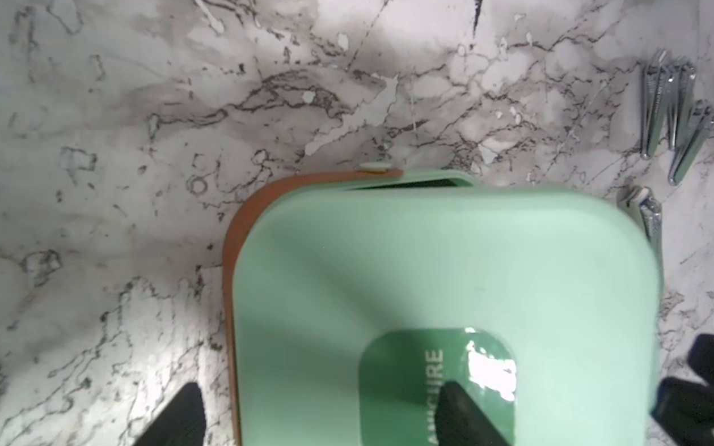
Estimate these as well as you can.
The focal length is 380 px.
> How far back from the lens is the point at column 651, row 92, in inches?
9.7 inches.
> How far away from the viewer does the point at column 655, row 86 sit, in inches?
9.7 inches.
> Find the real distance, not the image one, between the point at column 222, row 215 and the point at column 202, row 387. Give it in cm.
5.4 centimetres.
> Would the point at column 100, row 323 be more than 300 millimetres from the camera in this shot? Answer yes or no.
No.
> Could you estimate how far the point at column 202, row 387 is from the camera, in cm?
12.5 centimetres.
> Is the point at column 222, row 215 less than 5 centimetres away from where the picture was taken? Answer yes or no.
No.
